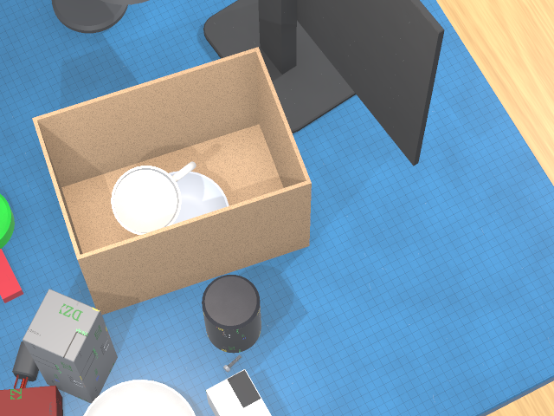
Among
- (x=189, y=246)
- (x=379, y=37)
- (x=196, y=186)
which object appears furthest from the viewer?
(x=196, y=186)

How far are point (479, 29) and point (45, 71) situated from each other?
1.032 meters

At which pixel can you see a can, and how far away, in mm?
[232,313], 1899 mm

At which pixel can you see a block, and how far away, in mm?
(8, 281), 2016 mm

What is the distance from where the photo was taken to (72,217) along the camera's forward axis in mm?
2065

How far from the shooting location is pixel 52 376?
1917mm

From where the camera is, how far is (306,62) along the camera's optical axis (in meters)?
2.143

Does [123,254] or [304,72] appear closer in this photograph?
[123,254]

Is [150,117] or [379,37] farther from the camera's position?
[150,117]

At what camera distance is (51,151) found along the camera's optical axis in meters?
1.971

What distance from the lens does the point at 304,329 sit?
2.005 meters

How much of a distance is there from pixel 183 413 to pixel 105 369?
0.382 ft

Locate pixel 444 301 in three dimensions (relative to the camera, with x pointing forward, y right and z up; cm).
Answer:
(201.8, 22.5, -12.5)

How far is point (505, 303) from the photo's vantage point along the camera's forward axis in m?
2.016

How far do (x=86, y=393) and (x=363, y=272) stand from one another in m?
0.407

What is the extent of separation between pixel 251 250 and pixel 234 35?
13.80 inches

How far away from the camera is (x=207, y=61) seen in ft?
7.077

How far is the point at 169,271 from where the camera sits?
1.954 metres

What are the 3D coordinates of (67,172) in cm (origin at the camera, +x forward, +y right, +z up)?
(204.3, -28.6, 4.9)
